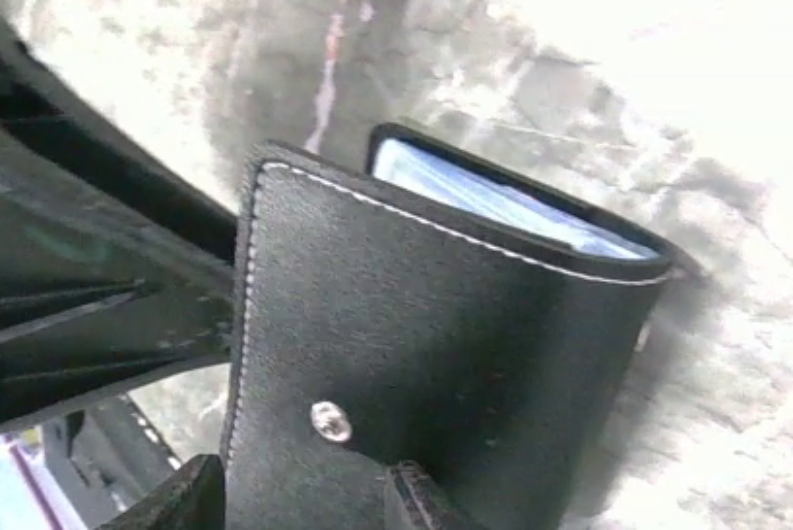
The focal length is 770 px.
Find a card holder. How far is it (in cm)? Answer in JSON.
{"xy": [433, 334], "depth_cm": 13.3}
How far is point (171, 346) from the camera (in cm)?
17.7
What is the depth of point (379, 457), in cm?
15.2
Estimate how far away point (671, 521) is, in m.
0.15
